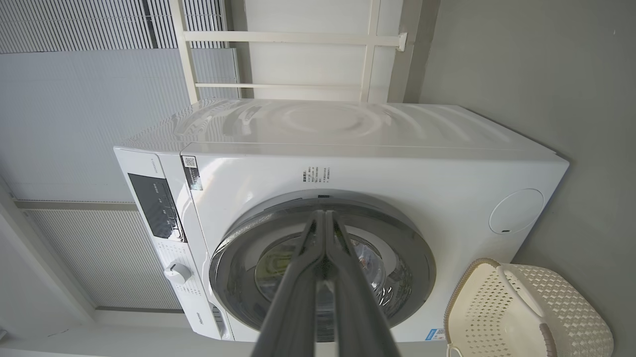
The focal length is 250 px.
Operator: Check if pixel (x=535, y=96) is closer to camera than pixel (x=582, y=115). Return a boolean.
Robot: false
Operator: Please compute the straight-line distance between pixel (x=509, y=138) and pixel (x=582, y=115). Roughly is fine.
Robot: Around 12 centimetres, point to point.
Operator: Q: distance between pixel (x=120, y=34) and pixel (x=308, y=193)? Roughly is fine.
Robot: The distance is about 123 centimetres.
Operator: From this vantage point, how far off is pixel (x=120, y=34)? Roughly is fine.
Robot: Looks like 104 centimetres.
Operator: How much distance separates the camera from pixel (x=308, y=193)? Roughly is fine.
Robot: Estimated at 44 centimetres.
Operator: Depth estimate for pixel (x=67, y=56), please. Roughly is fine.
Robot: The depth is 107 centimetres.
Operator: Work out how far pixel (x=410, y=161) is from the camera's viewpoint. Roughly is fine.
Robot: It's 42 centimetres away.
Operator: How far away does pixel (x=509, y=138) sit from the point where this was shot? Roughly is fine.
Robot: Around 51 centimetres.
